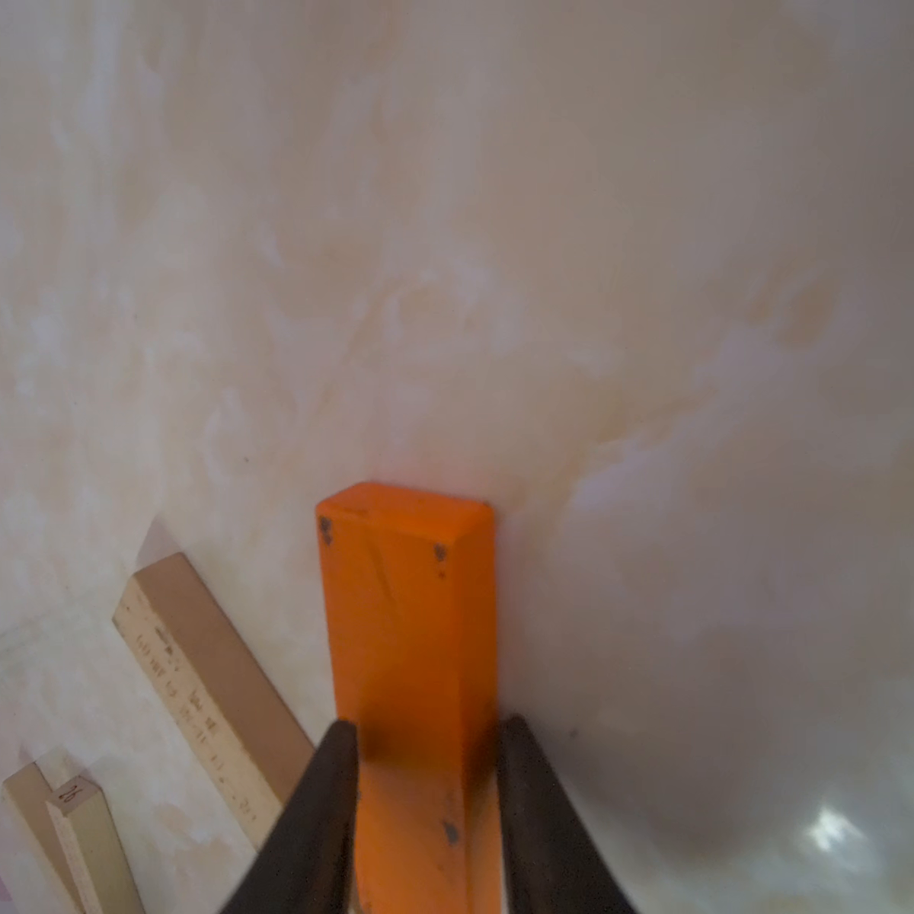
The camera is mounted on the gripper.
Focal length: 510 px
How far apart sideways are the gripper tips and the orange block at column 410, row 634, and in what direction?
left: 0.2 cm
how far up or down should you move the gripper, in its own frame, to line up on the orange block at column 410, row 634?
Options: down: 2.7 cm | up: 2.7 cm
up: 2.7 cm
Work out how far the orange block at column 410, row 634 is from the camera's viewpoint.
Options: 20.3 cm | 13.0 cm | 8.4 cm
8.4 cm
